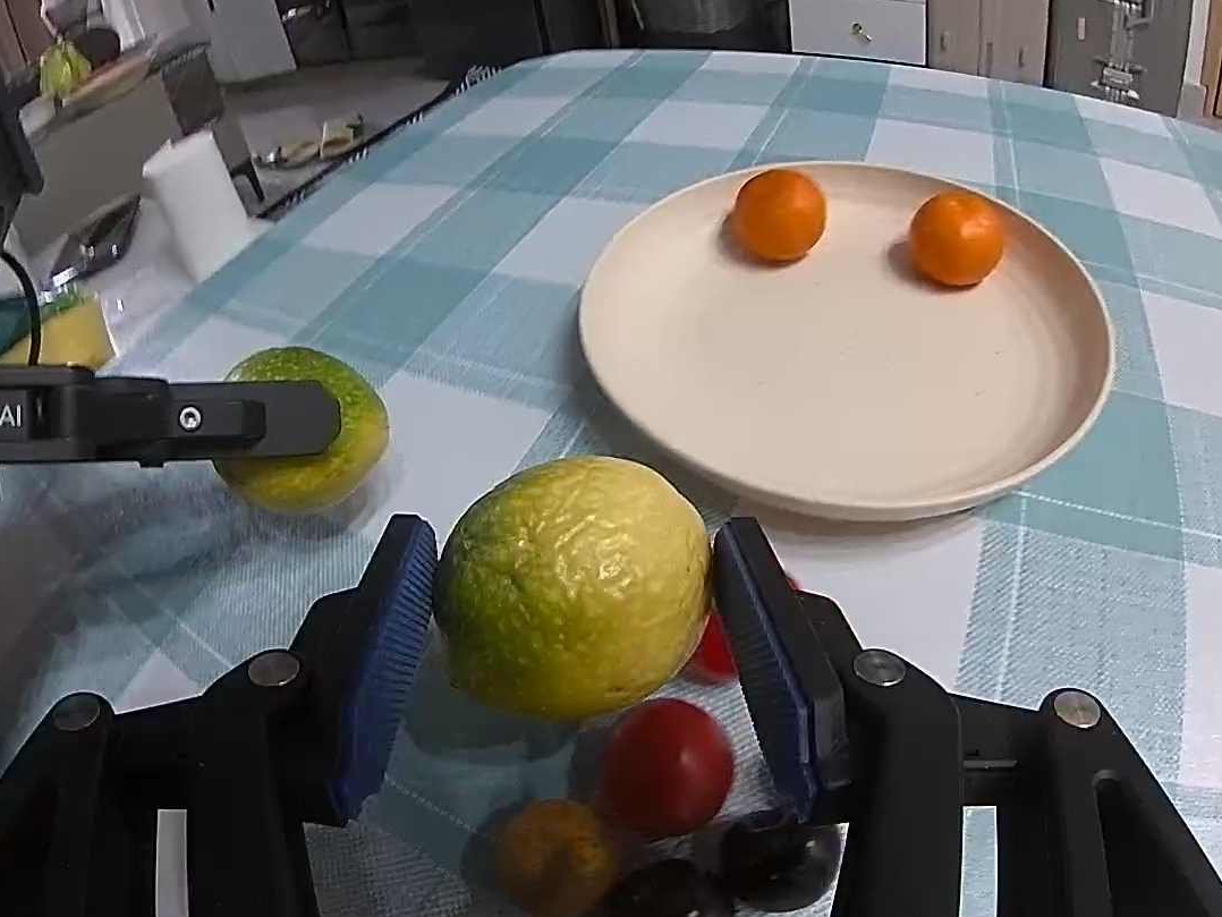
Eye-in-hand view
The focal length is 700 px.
The breadth of the bumpy yellow-green fruit is about 4.4 cm.
Of the cream plate and the bumpy yellow-green fruit, the more remote from the camera is the cream plate.
The straight-line distance between the bumpy yellow-green fruit near (573, 586) and the cream plate near (837, 422) is 12.9 cm.
